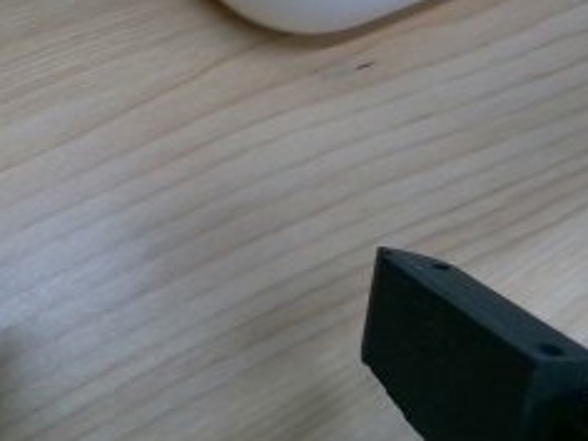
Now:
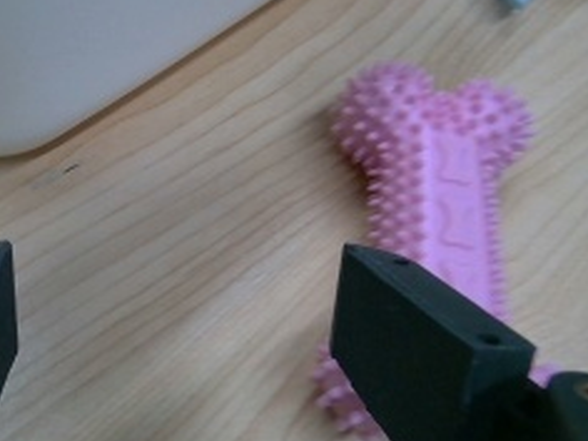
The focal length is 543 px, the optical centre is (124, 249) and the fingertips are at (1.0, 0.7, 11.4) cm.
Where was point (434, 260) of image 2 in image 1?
out of view
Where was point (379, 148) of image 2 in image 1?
out of view
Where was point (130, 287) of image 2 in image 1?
[443, 201]
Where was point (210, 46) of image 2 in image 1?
out of view
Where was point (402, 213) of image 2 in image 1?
out of view
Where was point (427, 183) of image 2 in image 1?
out of view
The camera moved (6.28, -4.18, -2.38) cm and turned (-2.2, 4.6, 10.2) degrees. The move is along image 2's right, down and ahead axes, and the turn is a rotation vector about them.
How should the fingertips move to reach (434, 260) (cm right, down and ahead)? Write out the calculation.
Same point in image 1: out of view, so can't triangulate
Depth ≈ 13.9 cm
Right of the camera = (x - centre x) * depth / focal length = (434 - 124) * 13.9 / 543 = 7.9 cm
Down from the camera = (y - centre y) * depth / focal length = (260 - 249) * 13.9 / 543 = 0.3 cm
Offset = (right, down, depth) - fingertips = (7.9, 0.3, 13.9) - (1.0, 0.7, 11.4) = (6.9, -0.4, 2.5) cm
Between the fingers? no
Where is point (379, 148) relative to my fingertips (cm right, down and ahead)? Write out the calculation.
Same point in image 1: out of view, so can't triangulate
Depth ≈ 16.4 cm
Right of the camera = (x - centre x) * depth / focal length = (379 - 124) * 16.4 / 543 = 7.7 cm
Down from the camera = (y - centre y) * depth / focal length = (148 - 249) * 16.4 / 543 = -3.1 cm
Offset = (right, down, depth) - fingertips = (7.7, -3.1, 16.4) - (1.0, 0.7, 11.4) = (6.7, -3.8, 5.0) cm
Between the fingers? no
